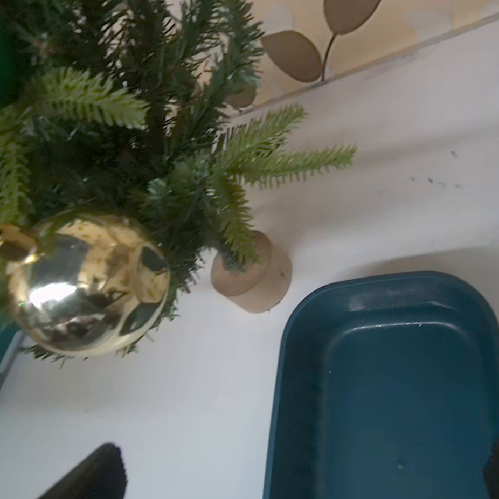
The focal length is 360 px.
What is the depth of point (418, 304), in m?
0.307
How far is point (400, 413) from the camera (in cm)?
30.1
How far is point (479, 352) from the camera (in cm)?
29.1
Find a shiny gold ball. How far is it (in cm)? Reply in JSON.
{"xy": [90, 285], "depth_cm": 13.9}
